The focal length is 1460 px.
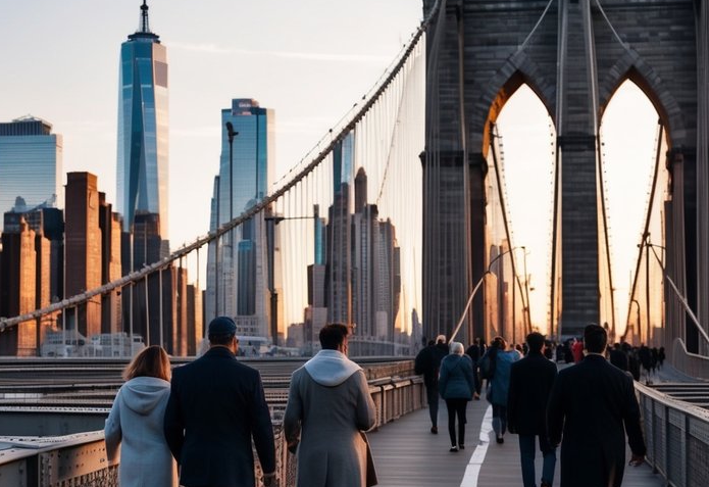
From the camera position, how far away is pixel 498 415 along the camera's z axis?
19876 mm

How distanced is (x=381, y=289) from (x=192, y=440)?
157 feet

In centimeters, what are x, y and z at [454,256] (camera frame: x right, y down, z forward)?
(360, 48, 5290)

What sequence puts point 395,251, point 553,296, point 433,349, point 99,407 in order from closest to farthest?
1. point 99,407
2. point 433,349
3. point 395,251
4. point 553,296

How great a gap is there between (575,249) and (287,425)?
151 feet

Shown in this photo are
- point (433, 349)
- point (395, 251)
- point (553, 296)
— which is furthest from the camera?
point (553, 296)

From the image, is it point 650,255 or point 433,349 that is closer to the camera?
point 433,349

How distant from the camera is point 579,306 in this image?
5093 centimetres

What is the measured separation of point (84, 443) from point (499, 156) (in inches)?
2734

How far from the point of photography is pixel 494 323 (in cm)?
6680

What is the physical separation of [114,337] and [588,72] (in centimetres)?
2007

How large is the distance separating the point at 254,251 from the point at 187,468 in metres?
44.6

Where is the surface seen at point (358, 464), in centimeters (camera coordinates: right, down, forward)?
(2, 116, 767)

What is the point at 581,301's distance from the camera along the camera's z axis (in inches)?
2008

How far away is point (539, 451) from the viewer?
62.4 ft

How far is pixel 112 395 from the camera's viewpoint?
18.1 meters

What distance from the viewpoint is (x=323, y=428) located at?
7663 mm

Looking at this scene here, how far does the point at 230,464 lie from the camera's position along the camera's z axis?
7.09 m

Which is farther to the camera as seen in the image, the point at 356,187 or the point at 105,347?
the point at 105,347

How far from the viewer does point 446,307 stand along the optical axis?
51964 mm

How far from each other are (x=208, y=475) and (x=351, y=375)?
40.3 inches

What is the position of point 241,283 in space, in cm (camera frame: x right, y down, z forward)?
(-527, 185, 6766)

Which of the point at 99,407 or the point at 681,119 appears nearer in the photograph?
the point at 99,407
